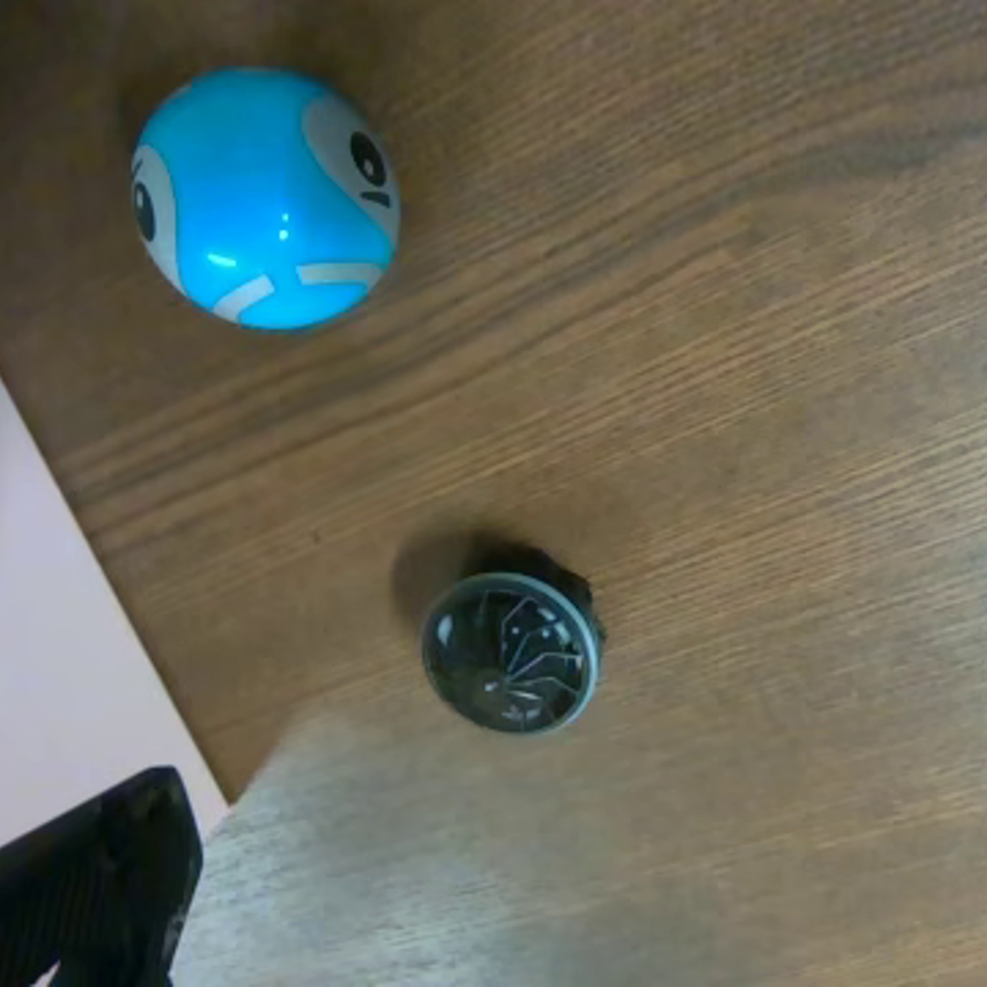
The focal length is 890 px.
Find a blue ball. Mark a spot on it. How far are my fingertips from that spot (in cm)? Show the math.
Where the fingertips would meet: at (620, 817), depth ~ 9.5 cm
Blue ball: at (261, 174), depth ~ 19.2 cm
Ahead = object depth - fingertip depth = 19.2 - 9.5 = 9.7 cm
Right of the fingertips ~ -7.8 cm
Down from the fingertips ~ -10.3 cm
Distance = sqrt(ahead**2 + right**2 + down**2) = sqrt(9.7**2 + (-7.8)**2 + (-10.3)**2) = 16.2 cm
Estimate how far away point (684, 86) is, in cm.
22.5
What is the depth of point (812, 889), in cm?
29.1
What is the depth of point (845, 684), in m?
0.267
